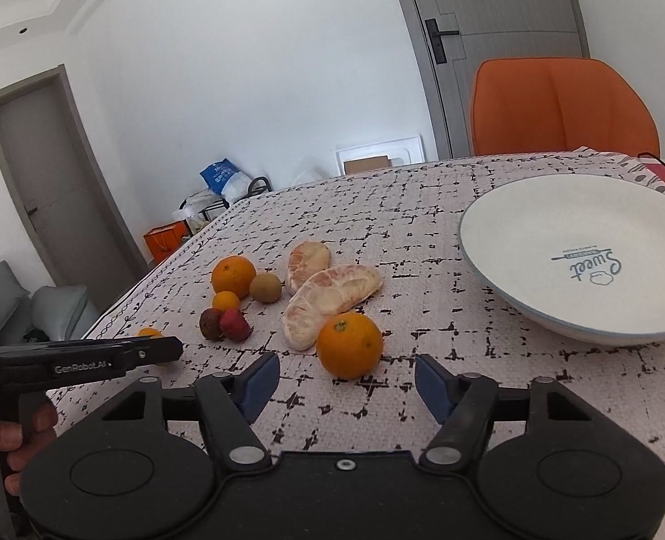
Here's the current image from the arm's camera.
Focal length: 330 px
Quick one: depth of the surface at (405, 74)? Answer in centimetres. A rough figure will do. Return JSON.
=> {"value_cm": 141}
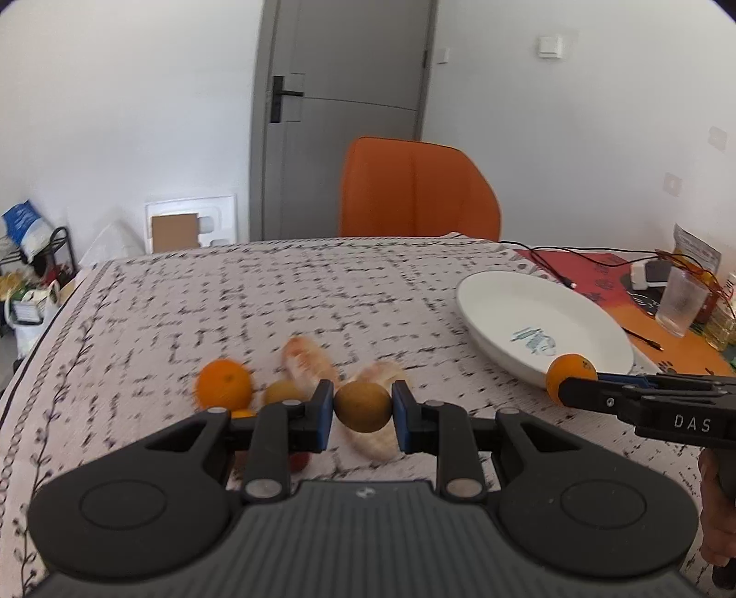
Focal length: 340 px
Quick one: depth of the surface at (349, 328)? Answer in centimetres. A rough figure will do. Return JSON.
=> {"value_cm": 32}
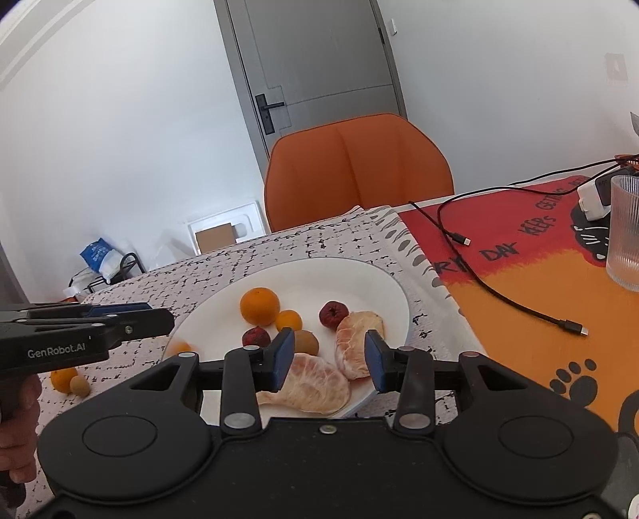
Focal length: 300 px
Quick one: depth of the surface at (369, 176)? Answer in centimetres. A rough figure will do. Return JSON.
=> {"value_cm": 76}
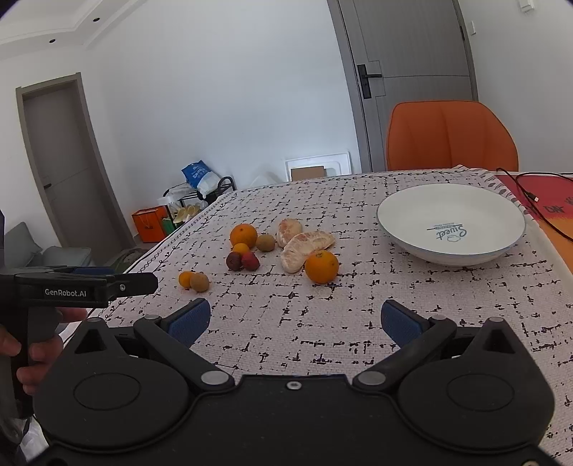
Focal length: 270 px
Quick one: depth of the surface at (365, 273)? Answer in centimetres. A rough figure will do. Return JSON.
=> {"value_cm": 30}
